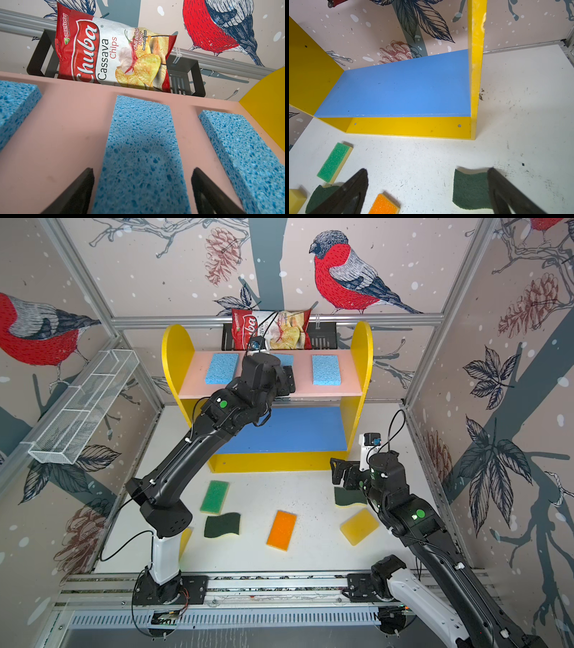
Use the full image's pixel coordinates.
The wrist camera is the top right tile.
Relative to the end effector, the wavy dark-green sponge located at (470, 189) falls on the right.
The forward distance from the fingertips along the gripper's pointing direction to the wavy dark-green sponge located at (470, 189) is 100 millimeters.
